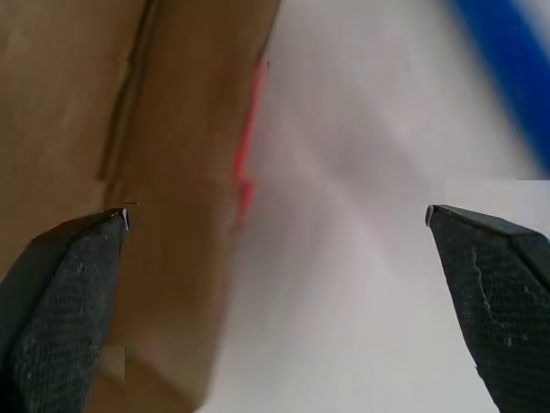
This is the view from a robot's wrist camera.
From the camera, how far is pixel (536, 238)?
Looking through the camera, pixel (536, 238) is about 7.5 centimetres away.

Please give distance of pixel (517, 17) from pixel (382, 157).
The actual distance between pixel (517, 17) and pixel (382, 157) is close to 5.8 centimetres.

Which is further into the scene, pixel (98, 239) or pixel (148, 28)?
Between pixel (148, 28) and pixel (98, 239), the one that lies farther from the camera is pixel (148, 28).

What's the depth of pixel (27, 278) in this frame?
From the lens, pixel (27, 278) is about 6.4 centimetres away.

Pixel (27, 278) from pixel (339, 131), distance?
From pixel (27, 278) to pixel (339, 131) it is 11.3 centimetres.

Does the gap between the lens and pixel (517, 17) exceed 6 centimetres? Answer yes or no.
Yes.

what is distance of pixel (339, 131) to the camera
The camera is separated from pixel (339, 131) by 15.3 centimetres.

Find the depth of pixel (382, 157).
The camera sees pixel (382, 157) at a depth of 14.8 centimetres.

